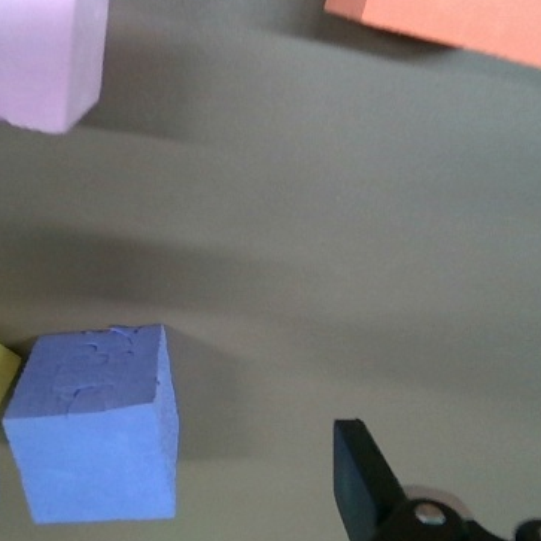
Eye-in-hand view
* **L/R offset to the purple block located at [93, 421]:** Left: 3.1 centimeters.
